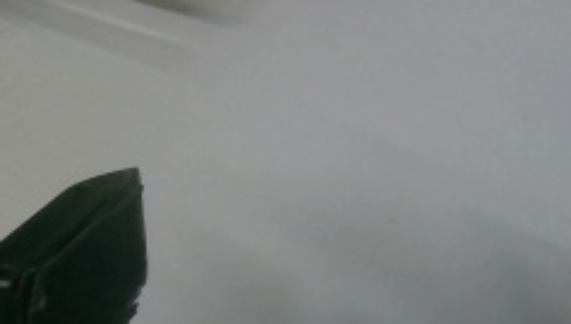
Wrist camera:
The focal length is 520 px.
Query: How much more distant from the viewpoint is the spot at pixel [370, 8] than the spot at pixel [15, 198]?
[A] 2.1 cm
[B] 8.9 cm
[C] 4.4 cm
[D] 1.0 cm
Result: [C] 4.4 cm
Query: Please estimate how far the spot at pixel [363, 39] lies from the spot at pixel [257, 49].
[A] 4.5 cm
[B] 7.8 cm
Result: [A] 4.5 cm
Query: the depth at the spot at pixel [41, 126]?
[A] 21.4 cm
[B] 10.7 cm
[C] 42.7 cm
Result: [A] 21.4 cm
